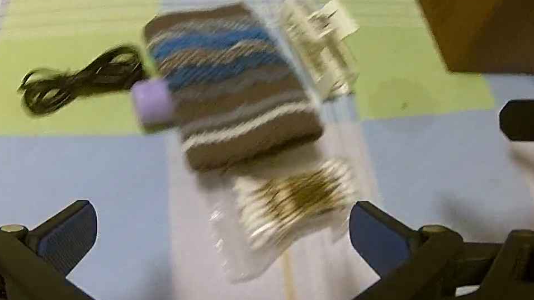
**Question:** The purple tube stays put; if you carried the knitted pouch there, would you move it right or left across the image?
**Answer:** Left.

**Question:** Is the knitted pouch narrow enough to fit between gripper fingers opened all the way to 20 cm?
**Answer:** Yes.

